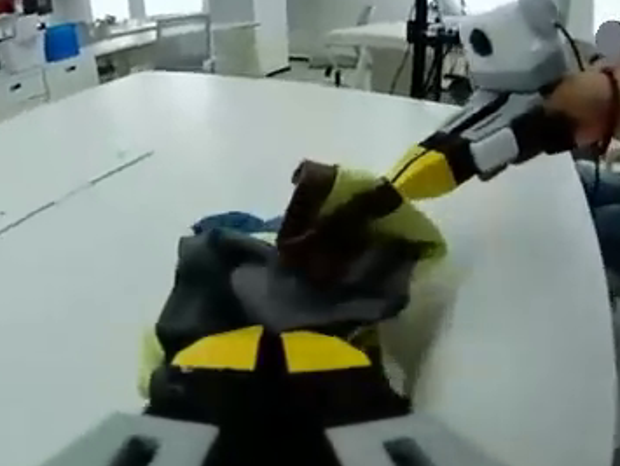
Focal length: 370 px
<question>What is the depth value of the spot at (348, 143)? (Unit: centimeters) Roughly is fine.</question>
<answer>50 cm</answer>
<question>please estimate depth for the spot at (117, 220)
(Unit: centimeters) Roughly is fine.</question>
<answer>35 cm</answer>
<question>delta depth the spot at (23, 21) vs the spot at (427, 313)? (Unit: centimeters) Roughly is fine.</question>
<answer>123 cm</answer>
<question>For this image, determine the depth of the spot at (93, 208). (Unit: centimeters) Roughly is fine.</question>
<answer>37 cm</answer>
